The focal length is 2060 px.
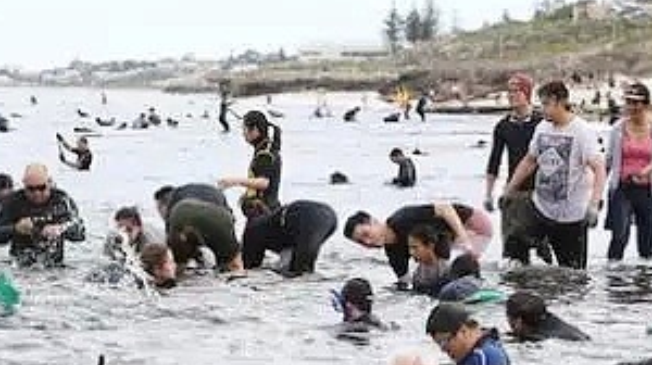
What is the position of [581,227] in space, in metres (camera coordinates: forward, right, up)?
(20.61, 2.56, -0.45)

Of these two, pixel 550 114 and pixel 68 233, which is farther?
pixel 68 233

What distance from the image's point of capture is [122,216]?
22597 mm

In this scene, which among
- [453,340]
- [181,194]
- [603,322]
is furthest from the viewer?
[181,194]

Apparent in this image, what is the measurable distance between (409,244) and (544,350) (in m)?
3.67

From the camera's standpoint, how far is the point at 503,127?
70.6 feet

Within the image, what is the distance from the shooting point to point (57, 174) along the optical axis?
54.2m

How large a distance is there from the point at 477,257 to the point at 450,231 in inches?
17.5

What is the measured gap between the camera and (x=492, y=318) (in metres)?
18.9

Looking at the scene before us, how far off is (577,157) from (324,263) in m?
5.46

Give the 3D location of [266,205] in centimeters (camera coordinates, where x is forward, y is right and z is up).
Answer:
(2316, -67, -26)

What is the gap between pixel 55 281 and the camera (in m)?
23.0

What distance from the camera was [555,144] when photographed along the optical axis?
66.1 feet

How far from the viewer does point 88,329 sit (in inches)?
747

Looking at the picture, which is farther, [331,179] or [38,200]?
[331,179]

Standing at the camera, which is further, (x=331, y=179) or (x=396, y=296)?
(x=331, y=179)

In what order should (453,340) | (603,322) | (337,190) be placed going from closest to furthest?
(453,340) < (603,322) < (337,190)

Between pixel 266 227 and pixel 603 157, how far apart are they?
13.7 feet

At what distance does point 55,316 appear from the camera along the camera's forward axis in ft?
65.5

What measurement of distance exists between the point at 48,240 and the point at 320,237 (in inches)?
139

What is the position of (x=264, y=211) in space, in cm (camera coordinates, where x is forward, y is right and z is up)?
(2300, -69, -33)

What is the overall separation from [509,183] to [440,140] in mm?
54377

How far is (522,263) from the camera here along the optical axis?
2167 cm
